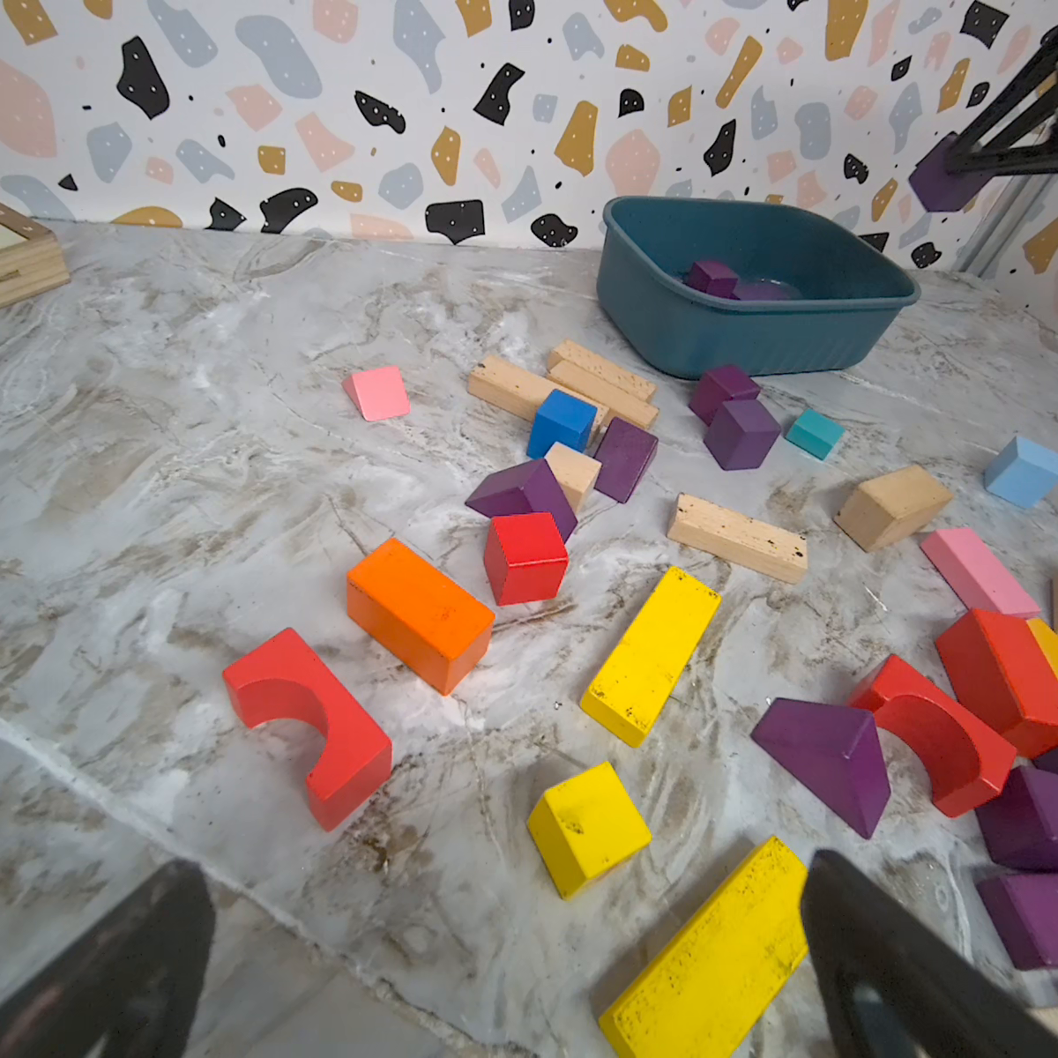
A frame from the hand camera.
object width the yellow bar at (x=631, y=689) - 2.9 centimeters.
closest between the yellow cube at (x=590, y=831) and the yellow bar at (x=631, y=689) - The yellow cube.
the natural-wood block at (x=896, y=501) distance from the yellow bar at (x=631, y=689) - 21.2 centimeters.
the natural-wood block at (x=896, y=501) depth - 34.0 centimeters.
